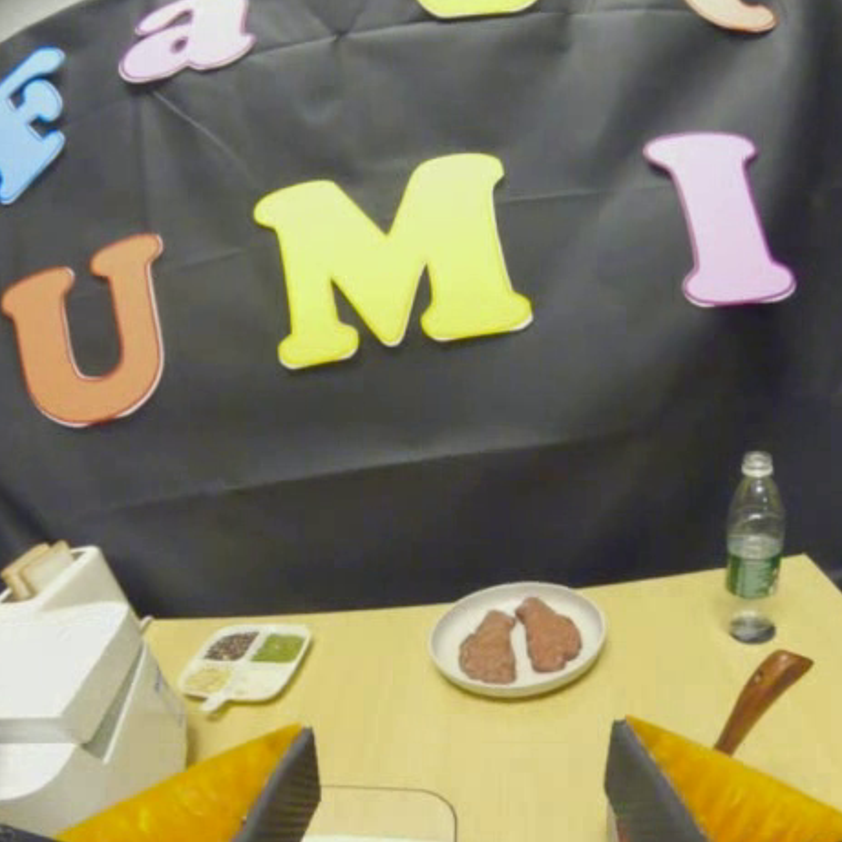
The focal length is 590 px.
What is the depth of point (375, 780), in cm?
50.1
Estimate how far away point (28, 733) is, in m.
0.32
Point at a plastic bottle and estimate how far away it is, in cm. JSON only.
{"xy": [755, 510], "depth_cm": 55.7}
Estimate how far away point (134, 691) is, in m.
0.45
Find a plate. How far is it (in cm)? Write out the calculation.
Location: (495, 598)
Endpoints: (430, 640), (603, 640)
Size in pixels = 603 - 430 = 173 px
Real size ~ 20.9 cm
Depth = focal length * real size / size in pixels = 590 * 20.9 / 173 = 71.3 cm
